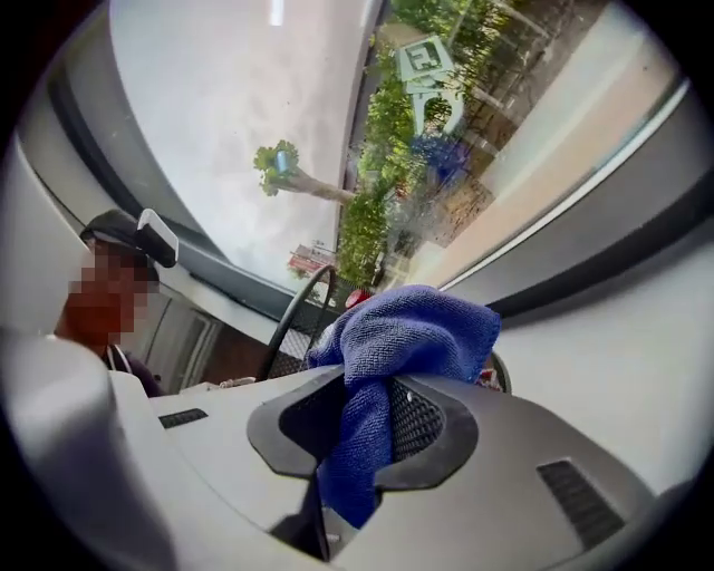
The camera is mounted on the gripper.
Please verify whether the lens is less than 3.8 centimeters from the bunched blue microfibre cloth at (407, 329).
No.

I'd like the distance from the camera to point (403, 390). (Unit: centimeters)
8 centimeters.

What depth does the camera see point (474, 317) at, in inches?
4 inches.

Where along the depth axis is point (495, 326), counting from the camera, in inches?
3 inches.

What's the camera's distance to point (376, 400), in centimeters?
8 centimeters.

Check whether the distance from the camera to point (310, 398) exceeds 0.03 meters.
Yes.

